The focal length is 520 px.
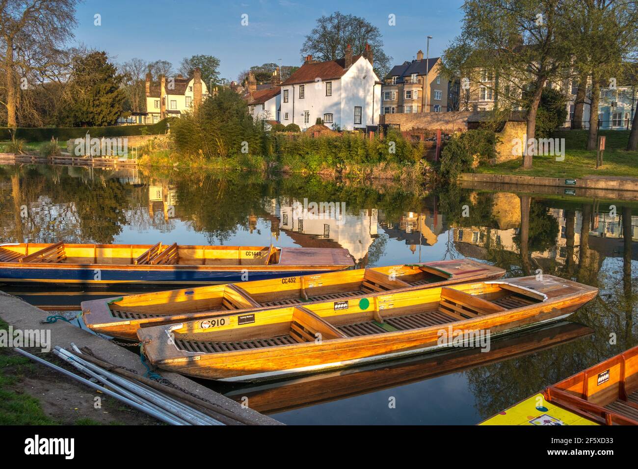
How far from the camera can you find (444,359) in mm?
7977

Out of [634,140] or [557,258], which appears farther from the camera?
[634,140]

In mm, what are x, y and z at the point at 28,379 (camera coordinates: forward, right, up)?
(5609, -3118, -1560)

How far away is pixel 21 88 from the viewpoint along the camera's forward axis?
4181 cm

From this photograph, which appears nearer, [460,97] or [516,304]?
[516,304]

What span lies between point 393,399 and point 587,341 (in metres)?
4.12

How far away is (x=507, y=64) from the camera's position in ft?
104

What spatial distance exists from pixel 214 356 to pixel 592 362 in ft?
18.4

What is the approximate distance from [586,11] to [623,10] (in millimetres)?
2131

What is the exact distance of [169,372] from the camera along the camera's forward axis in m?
6.22

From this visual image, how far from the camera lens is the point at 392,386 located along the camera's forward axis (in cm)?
709

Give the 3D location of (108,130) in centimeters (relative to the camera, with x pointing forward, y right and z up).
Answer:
(5341, -2152, 1060)

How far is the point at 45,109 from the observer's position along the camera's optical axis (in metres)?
55.4

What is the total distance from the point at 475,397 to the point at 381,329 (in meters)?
1.85

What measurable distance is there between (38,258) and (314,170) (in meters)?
29.9

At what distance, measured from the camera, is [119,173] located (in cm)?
3959

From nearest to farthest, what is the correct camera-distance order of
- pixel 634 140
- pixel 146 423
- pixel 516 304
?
1. pixel 146 423
2. pixel 516 304
3. pixel 634 140

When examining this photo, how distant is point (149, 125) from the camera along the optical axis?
56.8 metres

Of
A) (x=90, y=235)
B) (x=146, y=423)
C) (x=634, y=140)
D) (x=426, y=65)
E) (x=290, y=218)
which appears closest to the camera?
(x=146, y=423)

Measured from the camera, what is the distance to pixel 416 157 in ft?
120

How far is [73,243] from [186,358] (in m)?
8.65

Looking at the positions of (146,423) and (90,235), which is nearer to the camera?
(146,423)
